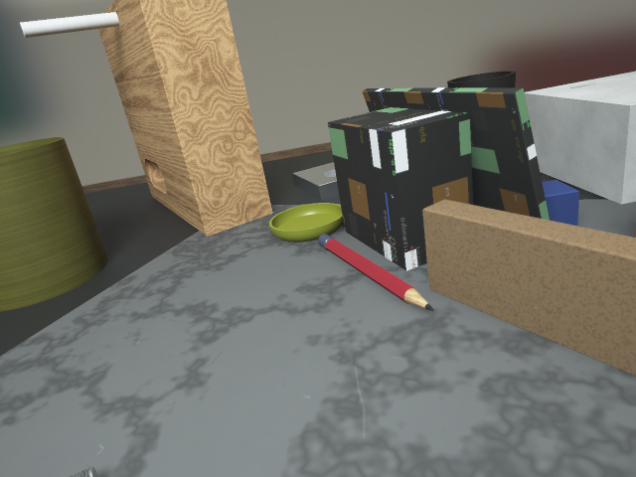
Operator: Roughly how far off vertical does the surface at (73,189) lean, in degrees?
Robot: 0
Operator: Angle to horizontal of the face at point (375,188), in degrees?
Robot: 90
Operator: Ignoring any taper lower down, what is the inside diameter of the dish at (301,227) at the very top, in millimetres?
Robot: 54
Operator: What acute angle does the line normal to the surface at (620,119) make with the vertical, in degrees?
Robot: 90
